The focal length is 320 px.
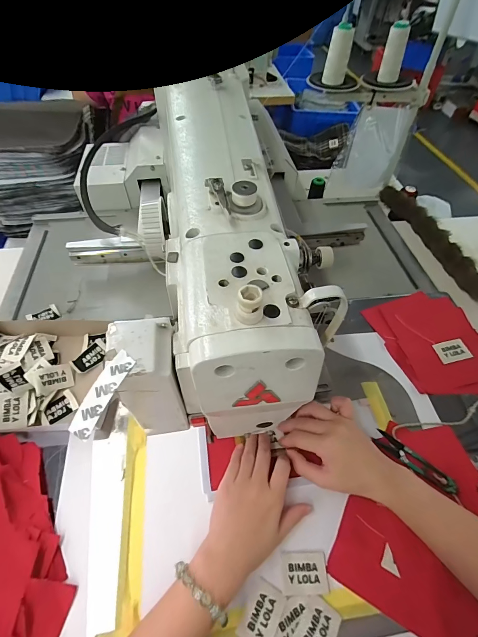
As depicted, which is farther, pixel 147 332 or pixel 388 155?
pixel 388 155

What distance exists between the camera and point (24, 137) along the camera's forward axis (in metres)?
0.793

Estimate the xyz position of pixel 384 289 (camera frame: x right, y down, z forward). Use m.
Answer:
(0.282, -0.056, 0.617)

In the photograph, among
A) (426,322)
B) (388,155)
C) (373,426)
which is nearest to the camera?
(373,426)

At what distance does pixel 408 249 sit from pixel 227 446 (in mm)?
563

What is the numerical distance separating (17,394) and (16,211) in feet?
1.926

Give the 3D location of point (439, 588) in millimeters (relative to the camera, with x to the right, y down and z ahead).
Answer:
(209, 282, 332)

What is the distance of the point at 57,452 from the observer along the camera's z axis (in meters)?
0.412

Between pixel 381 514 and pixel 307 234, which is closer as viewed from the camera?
pixel 381 514

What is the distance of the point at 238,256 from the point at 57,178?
2.354 ft

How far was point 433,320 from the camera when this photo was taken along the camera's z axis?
1.762ft

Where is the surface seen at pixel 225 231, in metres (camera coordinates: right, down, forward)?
(-0.012, -0.077, 0.281)

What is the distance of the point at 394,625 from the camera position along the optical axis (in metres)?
0.319

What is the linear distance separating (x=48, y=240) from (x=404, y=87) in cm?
88.2

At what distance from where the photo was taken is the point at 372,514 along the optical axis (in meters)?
0.371

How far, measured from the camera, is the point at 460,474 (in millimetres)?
395

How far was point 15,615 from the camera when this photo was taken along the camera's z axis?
0.297 meters

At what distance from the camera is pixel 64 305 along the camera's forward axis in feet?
1.853

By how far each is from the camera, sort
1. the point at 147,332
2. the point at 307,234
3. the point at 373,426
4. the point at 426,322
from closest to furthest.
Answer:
the point at 147,332 → the point at 373,426 → the point at 426,322 → the point at 307,234

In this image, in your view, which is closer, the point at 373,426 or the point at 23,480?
the point at 23,480

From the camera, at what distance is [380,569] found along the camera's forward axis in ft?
1.132

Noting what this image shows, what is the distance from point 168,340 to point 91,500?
281mm

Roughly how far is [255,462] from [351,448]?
0.110 m
